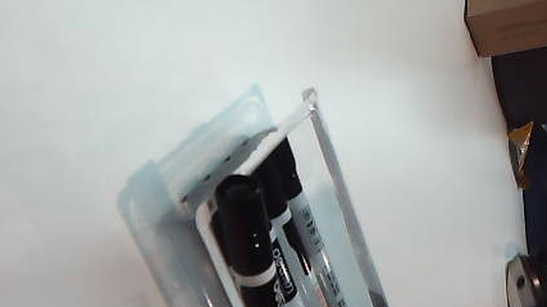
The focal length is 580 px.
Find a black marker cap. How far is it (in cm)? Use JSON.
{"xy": [245, 224], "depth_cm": 18.6}
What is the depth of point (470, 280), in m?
0.52
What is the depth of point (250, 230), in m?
0.19
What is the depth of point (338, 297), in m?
0.28
